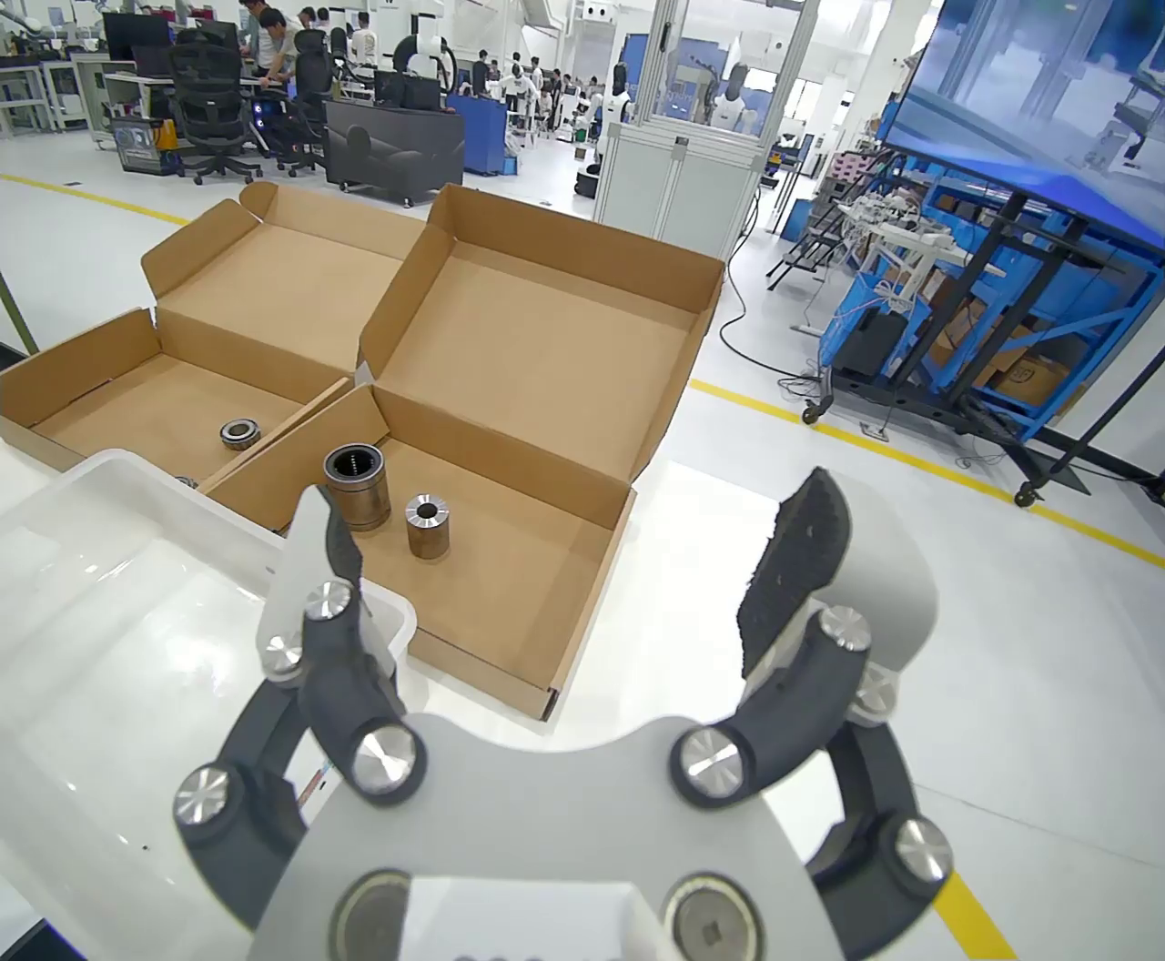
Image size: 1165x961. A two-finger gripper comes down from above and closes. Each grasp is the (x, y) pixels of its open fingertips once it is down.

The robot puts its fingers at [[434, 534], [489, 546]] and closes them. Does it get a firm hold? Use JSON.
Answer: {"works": false, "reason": "finger_hits_object"}

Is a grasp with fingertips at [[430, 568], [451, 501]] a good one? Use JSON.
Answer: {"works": true}

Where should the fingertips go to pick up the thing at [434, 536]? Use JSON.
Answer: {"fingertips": [[397, 535], [459, 527]]}

